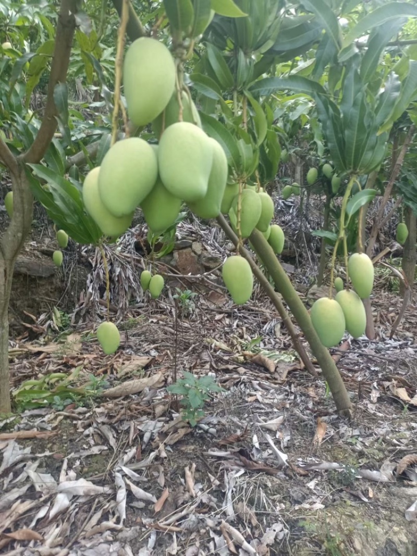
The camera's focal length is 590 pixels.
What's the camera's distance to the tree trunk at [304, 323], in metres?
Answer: 1.88
